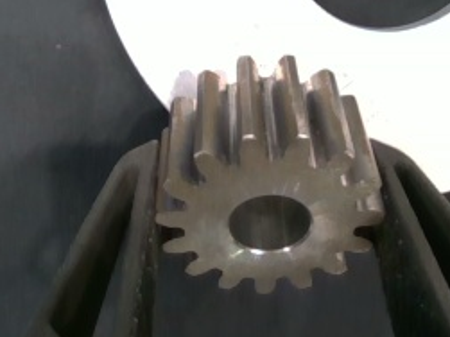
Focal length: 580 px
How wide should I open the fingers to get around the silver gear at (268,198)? It's about 3.7 cm across.
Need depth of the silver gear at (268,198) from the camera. Roughly 10.8 cm.
